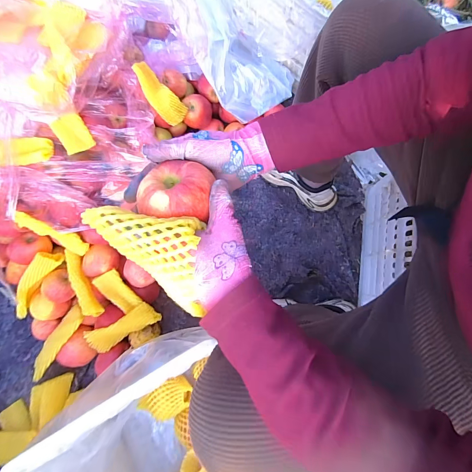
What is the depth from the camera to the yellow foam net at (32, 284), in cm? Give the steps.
Edges: (61, 253), (17, 317)
Physical size across the line of sight: about 15.9 cm
Apparent size = sqrt((61 - 17)^2 + (317 - 253)^2) = 78 px
Focal length: about 290 px
Depth = focal length * physical size / apparent size = 290 * 15.9 / 78 = 59.1 cm
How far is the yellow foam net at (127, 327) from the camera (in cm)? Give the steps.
Edges: (89, 346), (155, 311)
Physical size across the line of sight: about 15.9 cm
Apparent size = sqrt((155 - 89)^2 + (346 - 311)^2) = 75 px
Depth = focal length * physical size / apparent size = 290 * 15.9 / 75 = 61.5 cm
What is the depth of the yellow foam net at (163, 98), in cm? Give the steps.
Edges: (131, 66), (183, 121)
Physical size across the line of sight: about 17.1 cm
Apparent size = sqrt((183 - 131)^2 + (121 - 66)^2) = 76 px
Depth = focal length * physical size / apparent size = 290 * 17.1 / 76 = 65.2 cm
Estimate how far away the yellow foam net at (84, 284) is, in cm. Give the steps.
Edges: (65, 249), (96, 317)
Physical size across the line of sight: about 15.5 cm
Apparent size = sqrt((96 - 65)^2 + (317 - 249)^2) = 75 px
Depth = focal length * physical size / apparent size = 290 * 15.5 / 75 = 59.9 cm
